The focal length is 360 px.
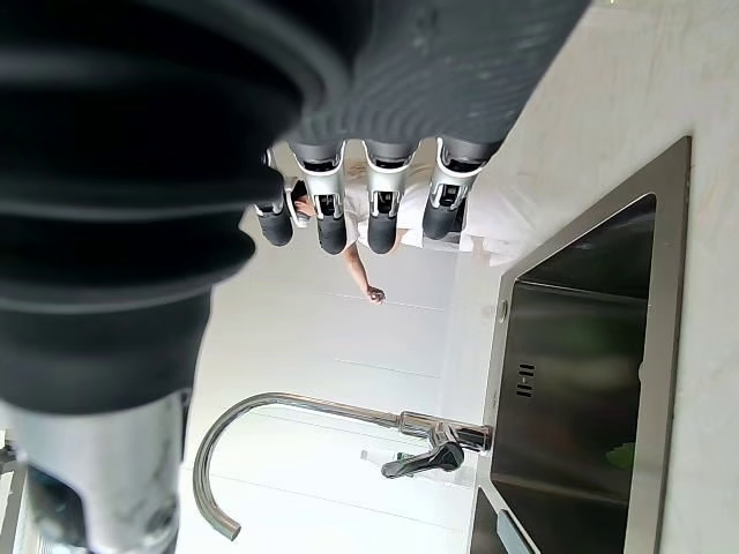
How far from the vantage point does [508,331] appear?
521 millimetres

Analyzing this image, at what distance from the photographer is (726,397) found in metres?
0.143

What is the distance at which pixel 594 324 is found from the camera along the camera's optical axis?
49.8cm

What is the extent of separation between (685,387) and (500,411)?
0.369m

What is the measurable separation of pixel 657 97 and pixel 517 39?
233mm

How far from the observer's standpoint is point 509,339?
1.705 feet

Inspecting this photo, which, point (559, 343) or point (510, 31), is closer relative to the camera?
point (510, 31)

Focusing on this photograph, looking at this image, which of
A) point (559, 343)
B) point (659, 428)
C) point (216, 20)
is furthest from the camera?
point (559, 343)

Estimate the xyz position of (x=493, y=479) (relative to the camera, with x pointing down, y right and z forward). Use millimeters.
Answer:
(248, 192, 494)

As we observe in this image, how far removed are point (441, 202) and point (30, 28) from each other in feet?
0.502

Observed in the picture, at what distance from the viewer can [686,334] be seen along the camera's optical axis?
0.555ft

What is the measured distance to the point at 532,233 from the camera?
44.3 centimetres

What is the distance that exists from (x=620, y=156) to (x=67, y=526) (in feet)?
1.118

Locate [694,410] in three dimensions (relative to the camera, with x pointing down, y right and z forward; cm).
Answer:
(4.9, 14.9, 15.7)

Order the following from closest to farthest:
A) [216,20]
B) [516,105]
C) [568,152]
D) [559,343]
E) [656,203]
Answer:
[216,20] → [516,105] → [656,203] → [568,152] → [559,343]

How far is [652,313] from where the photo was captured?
0.195 metres

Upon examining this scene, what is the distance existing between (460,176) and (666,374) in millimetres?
141

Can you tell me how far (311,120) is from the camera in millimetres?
87

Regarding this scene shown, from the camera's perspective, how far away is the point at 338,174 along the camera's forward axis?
5.75 inches

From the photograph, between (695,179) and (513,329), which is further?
(513,329)

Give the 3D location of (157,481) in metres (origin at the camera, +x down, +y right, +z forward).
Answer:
(0.036, -0.038, 0.071)

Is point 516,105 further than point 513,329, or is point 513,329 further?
point 513,329

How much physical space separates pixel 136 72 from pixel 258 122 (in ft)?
0.064
